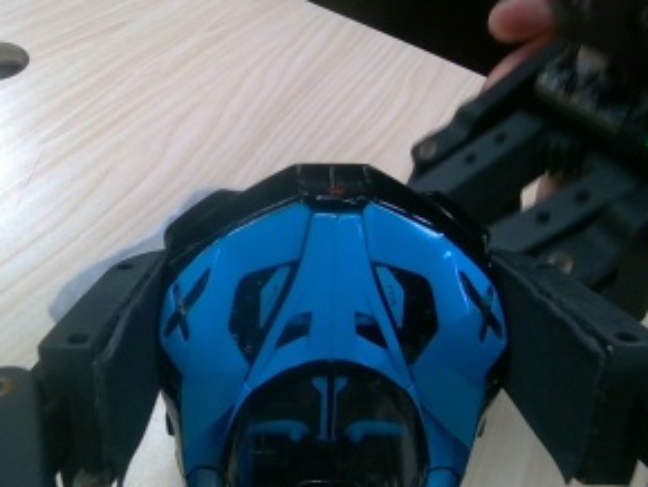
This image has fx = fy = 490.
What distance is pixel column 368, row 84 from the camera at (mm)? Roughly is fine. Format: JSON -> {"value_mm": 391}
How far back from the lens is pixel column 389, row 308 (mm)? Roughly is fine. Format: JSON -> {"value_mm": 78}
Depth comparison between pixel column 61, row 214 and pixel column 505, row 333: which is farther? Format: JSON -> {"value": "pixel column 61, row 214"}
Range to pixel column 442, row 465 (mm)? Roughly is fine. Format: JSON -> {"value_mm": 81}
Tell me the distance from the viewpoint to pixel column 267, row 34. I need it in mm. Roughly is fine. Format: JSON -> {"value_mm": 408}
How far do you reckon pixel column 389, row 308 is from pixel column 341, row 50 (mm)? Roughly is fine. Format: JSON -> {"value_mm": 379}
the depth at pixel column 341, row 50 (mm)? Roughly is fine. Format: JSON -> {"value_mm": 415}
